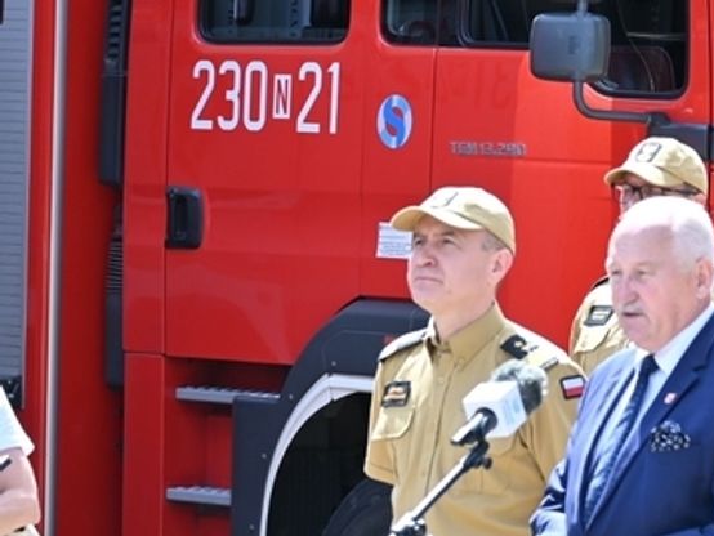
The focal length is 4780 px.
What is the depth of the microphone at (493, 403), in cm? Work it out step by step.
Opposite edges: (459, 445), (538, 367)
Physical span across the view ≈ 20.6 cm
Span in pixels = √((538 - 459)² + (445 - 367)²) = 111 px
Depth = focal length · physical span / span in pixels = 4780 · 20.6 / 111 = 887.1 cm
